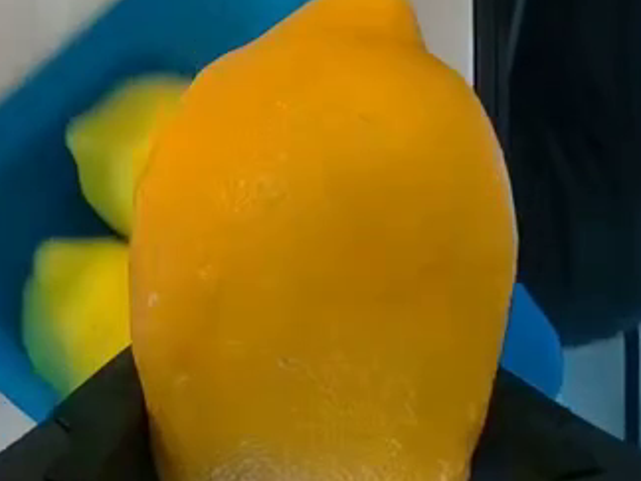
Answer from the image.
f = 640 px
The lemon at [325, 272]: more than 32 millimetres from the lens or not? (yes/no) yes
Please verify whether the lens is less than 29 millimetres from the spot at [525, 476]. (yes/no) no
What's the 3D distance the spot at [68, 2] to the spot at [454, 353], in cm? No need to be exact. roughly 19 centimetres
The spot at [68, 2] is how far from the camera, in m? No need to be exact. Estimated at 0.20 metres.
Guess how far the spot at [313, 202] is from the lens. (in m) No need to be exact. I'd estimate 0.07 metres.
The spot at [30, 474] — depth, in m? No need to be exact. About 0.06 metres.
